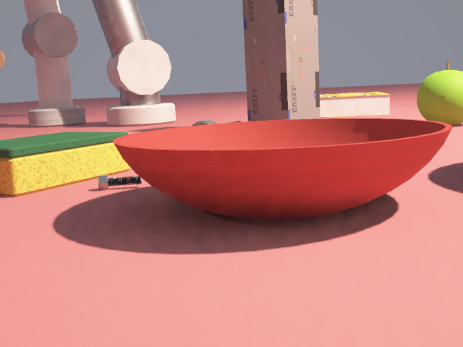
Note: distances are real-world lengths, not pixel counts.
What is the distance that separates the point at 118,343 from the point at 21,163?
0.239 metres

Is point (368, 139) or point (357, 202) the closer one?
point (357, 202)

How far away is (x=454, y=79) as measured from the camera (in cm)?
65.5

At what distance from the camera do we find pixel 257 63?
74.3 cm

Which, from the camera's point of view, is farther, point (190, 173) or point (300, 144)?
point (300, 144)

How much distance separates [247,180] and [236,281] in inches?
1.99

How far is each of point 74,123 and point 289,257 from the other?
3.181 ft

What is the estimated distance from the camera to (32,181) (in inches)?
14.07

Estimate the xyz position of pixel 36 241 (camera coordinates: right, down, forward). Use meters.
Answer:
(-0.083, 0.029, 0.241)

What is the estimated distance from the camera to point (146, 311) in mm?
158

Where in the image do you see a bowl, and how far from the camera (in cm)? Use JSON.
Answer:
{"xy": [283, 169], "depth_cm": 21.2}

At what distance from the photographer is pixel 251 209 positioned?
0.238 m

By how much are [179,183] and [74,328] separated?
9.5 centimetres

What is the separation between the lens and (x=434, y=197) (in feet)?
0.941

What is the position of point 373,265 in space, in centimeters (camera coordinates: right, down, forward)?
(4.7, 3.1, 18.7)

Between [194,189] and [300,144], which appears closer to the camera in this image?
[194,189]

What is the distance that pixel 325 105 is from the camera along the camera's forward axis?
0.952 m

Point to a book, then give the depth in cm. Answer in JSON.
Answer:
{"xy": [354, 104], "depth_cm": 94.5}

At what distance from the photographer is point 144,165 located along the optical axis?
0.241m
